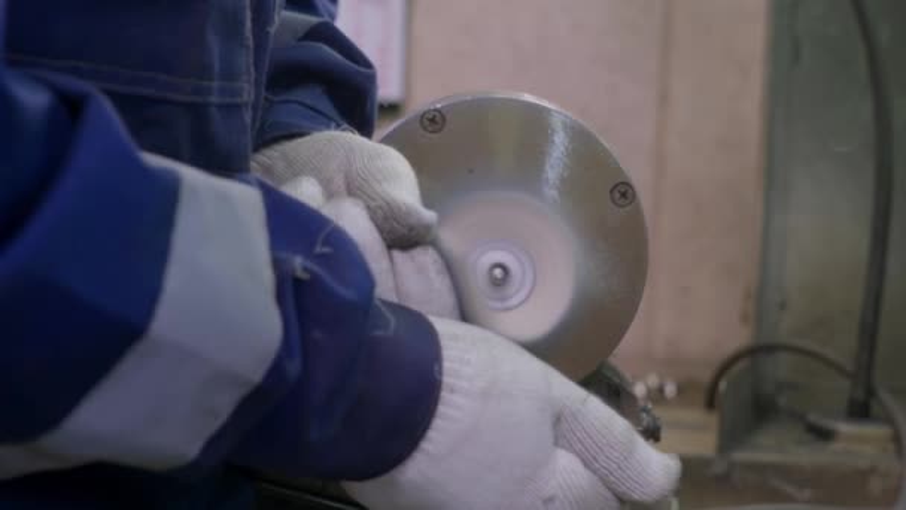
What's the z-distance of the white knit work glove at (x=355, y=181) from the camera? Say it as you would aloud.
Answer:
Nine hundred twelve millimetres
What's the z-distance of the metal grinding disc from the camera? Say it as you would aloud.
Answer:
Nine hundred thirty-one millimetres
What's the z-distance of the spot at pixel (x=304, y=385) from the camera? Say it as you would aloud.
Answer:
Seven hundred sixty-nine millimetres
